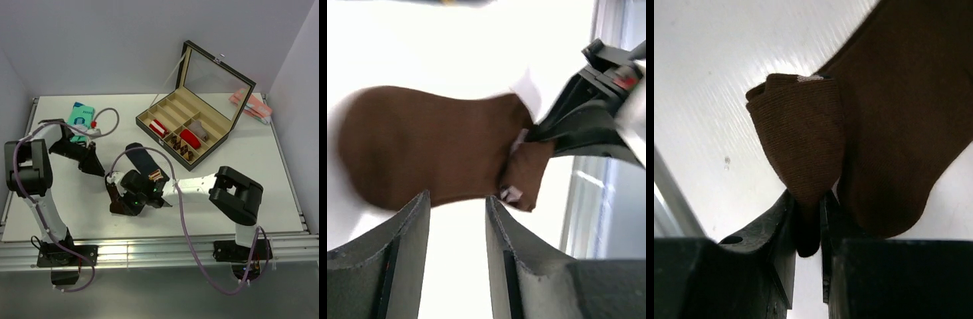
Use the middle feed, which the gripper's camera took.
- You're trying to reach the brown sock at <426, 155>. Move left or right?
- Left
